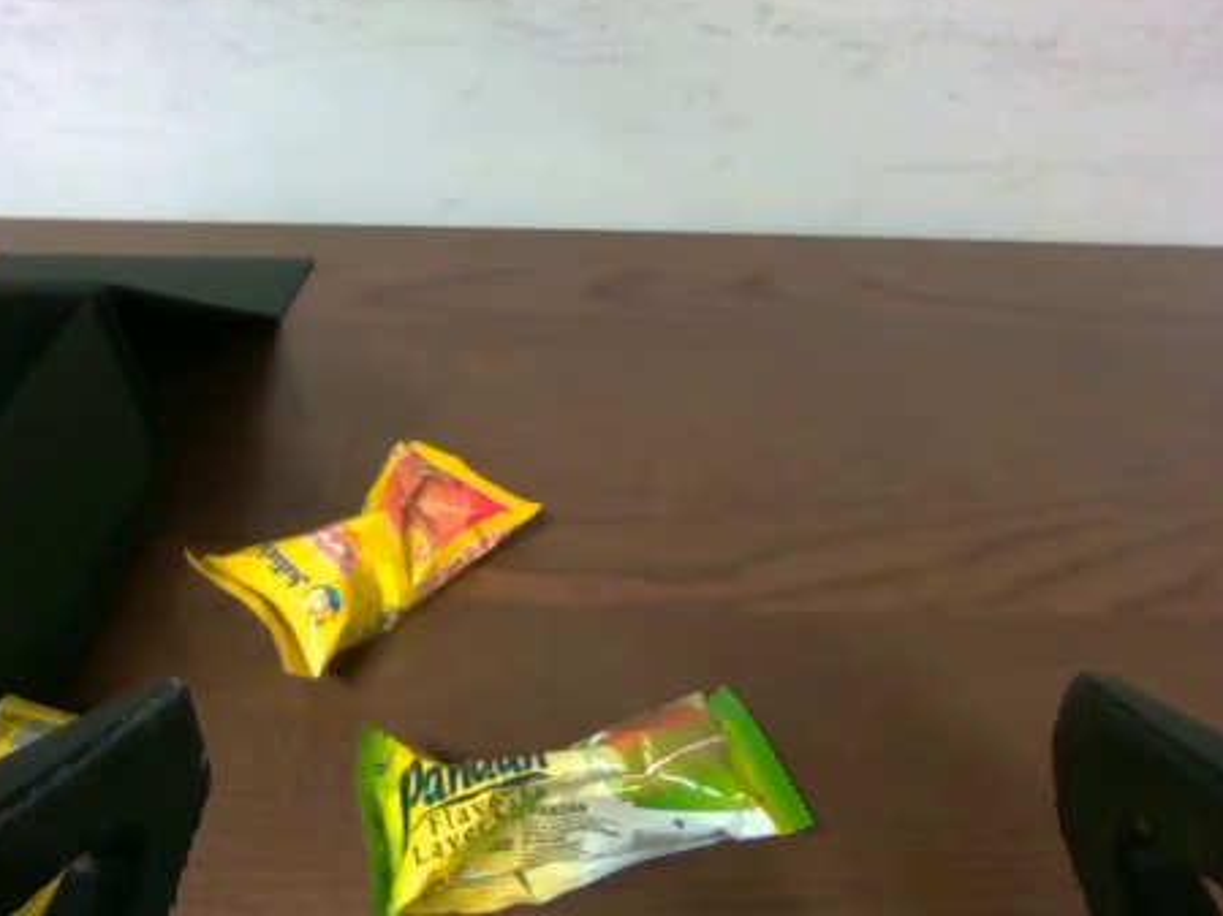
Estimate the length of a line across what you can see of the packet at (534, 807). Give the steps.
True size ≈ 11.6 cm
Edges: (366, 825), (790, 780)
Apparent size = √((790 - 366)² + (825 - 780)²) = 426 px
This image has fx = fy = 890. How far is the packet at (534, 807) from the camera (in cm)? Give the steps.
Depth = focal length × true size / apparent size = 890 × 11.6 / 426 = 24.2 cm
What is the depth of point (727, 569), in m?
0.343
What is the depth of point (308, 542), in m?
0.299
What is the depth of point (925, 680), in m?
0.302
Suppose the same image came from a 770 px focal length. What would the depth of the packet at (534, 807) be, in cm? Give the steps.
Depth = focal length × true size / apparent size = 770 × 11.6 / 426 = 21.0 cm
